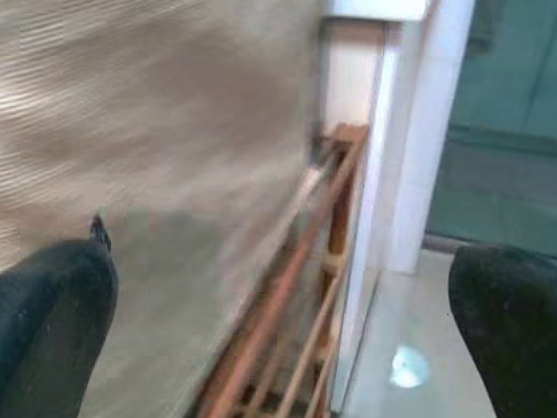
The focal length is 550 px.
camera-to-surface at 434,153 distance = 42.2 in
distance camera to the surface at 271,318 = 16.3 in
true distance the surface at 271,318 to the surface at 119,397 = 6.8 in
the surface at 26,162/the surface at 241,205 farther from lens = the surface at 241,205
closest to lens, the surface at 119,397 or the surface at 8,208 = the surface at 8,208
range to the surface at 50,173 = 6.9 in
point-to-point distance the surface at 26,162–the surface at 434,153 = 38.9 in
